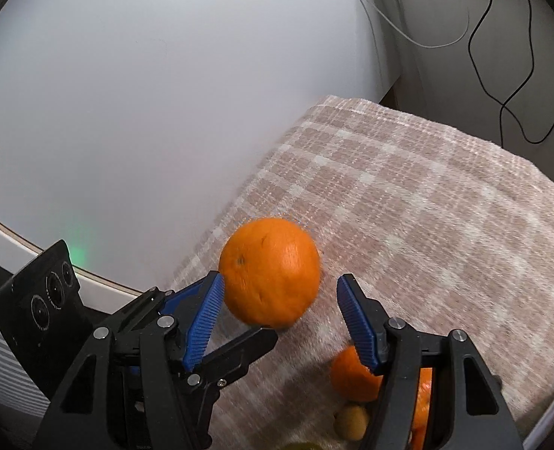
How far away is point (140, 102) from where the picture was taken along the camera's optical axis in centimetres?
15.2

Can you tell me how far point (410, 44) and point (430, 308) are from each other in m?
0.475

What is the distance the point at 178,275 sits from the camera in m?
0.233

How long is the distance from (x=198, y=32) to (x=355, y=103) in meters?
0.179

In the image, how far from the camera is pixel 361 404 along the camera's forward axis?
0.102m

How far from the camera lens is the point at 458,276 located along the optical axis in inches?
4.52

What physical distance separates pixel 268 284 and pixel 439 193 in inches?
5.53

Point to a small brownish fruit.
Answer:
(351,420)

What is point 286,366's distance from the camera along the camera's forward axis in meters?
0.142

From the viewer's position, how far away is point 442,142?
0.506 feet

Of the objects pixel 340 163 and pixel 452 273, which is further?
pixel 340 163

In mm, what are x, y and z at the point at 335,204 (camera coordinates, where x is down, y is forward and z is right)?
(-17, 182, 47)

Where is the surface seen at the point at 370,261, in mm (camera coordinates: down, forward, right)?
(26, 150, 65)

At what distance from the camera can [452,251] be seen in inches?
4.86

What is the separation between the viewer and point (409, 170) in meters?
0.162

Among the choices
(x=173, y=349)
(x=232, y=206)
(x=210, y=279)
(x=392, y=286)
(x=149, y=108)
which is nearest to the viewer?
(x=173, y=349)

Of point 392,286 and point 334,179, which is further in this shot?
point 334,179

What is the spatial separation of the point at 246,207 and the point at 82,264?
190mm
